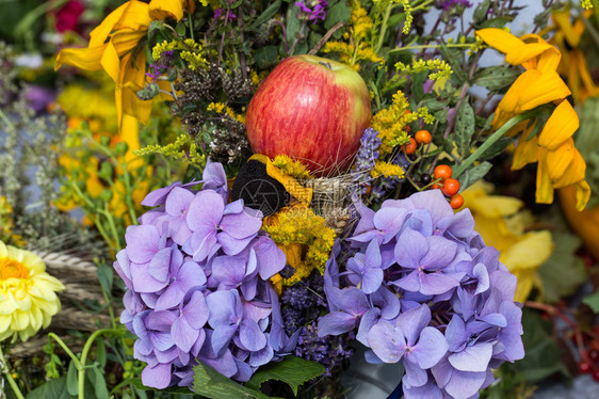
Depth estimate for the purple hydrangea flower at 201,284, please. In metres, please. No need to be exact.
0.46m
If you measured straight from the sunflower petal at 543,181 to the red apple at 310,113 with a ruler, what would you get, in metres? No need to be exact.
0.16m
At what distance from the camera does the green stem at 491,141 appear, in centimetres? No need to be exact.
52cm
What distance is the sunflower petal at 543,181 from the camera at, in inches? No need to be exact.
21in
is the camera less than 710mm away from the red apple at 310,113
Yes
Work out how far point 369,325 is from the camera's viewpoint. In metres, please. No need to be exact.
0.46m
